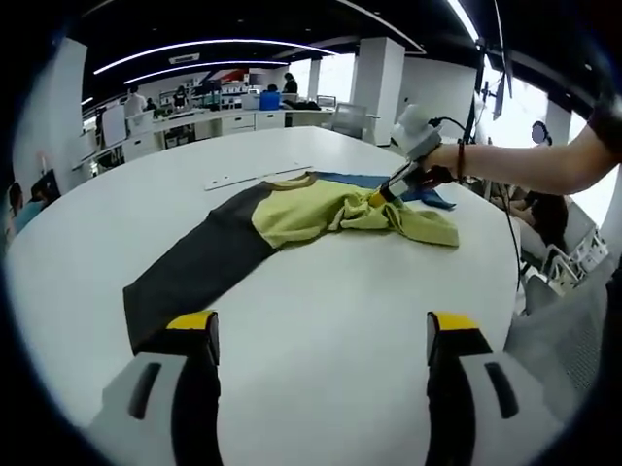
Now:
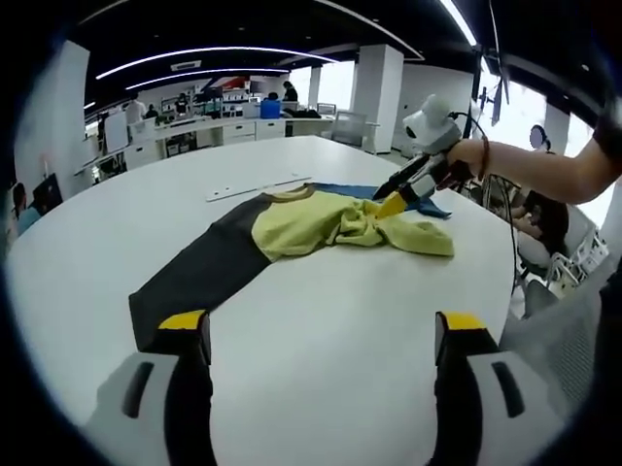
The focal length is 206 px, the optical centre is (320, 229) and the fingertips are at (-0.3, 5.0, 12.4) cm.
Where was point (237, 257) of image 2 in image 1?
[236, 245]
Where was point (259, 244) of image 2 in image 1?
[260, 230]
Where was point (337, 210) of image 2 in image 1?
[338, 196]
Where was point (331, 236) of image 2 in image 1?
[335, 221]
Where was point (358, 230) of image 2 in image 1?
[362, 215]
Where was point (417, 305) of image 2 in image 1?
[420, 295]
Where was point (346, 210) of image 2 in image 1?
[347, 196]
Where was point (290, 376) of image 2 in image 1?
[293, 370]
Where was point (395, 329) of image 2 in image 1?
[400, 320]
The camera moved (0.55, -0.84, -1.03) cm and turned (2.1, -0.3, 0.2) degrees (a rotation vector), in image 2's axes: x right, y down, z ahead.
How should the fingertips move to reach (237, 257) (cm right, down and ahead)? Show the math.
In image 1: (236, 245)
Lens distortion: small
With the camera's turn undone = (236, 245) rotated by (-2.1, 0.3, -0.2) degrees = (237, 253)
Shift in y = 253 - 257 = -4 px, too small to triangulate
Depth by eye ~ 28.1 cm
Right of the camera ~ -12.0 cm
Down from the camera ~ 4.2 cm
Offset = (right, down, depth) - fingertips = (-12.0, 4.2, 28.1) - (-0.3, 5.0, 12.4) = (-11.7, -0.8, 15.7) cm
Between the fingers? no
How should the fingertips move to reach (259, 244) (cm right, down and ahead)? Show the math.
In image 1: (260, 230)
Lens distortion: small
With the camera's turn undone = (260, 230) rotated by (-2.1, 0.3, -0.2) degrees = (261, 238)
Shift in y = 238 - 244 = -6 px, too small to triangulate
Depth by eye ~ 29.8 cm
Right of the camera ~ -9.0 cm
Down from the camera ~ 2.3 cm
Offset = (right, down, depth) - fingertips = (-9.0, 2.3, 29.8) - (-0.3, 5.0, 12.4) = (-8.7, -2.7, 17.4) cm
Between the fingers? no
